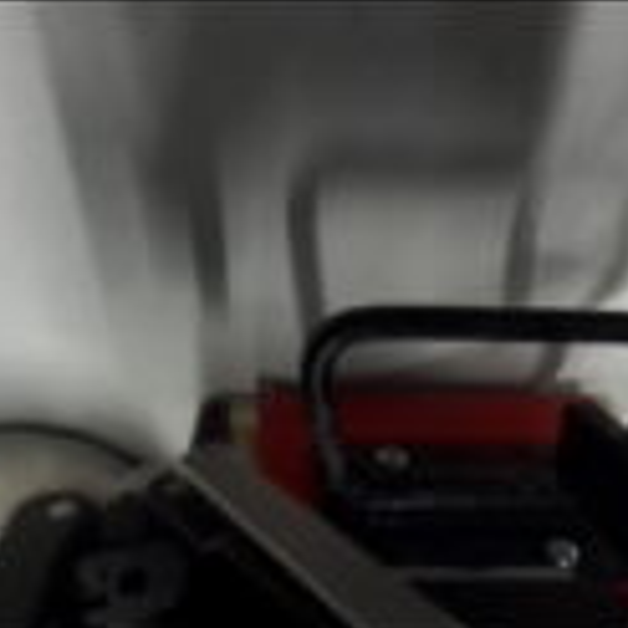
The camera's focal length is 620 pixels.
> How far back from the lens is the surface at (22, 211)?
1) 351 millimetres
2) 166 millimetres
2)
> How far back from the lens is the surface at (584, 533)?
1) 79 millimetres
2) 173 millimetres
3) 54 millimetres
4) 117 millimetres
2)
> How far back from the lens is the surface at (242, 497)?
1) 96 millimetres
2) 56 millimetres
1)
> How far back from the lens is the surface at (579, 370)?
1) 636 millimetres
2) 229 millimetres
3) 381 millimetres
4) 137 millimetres
2)
> How far back from the lens is the surface at (446, 390)?
1) 225 millimetres
2) 153 millimetres
3) 104 millimetres
1)
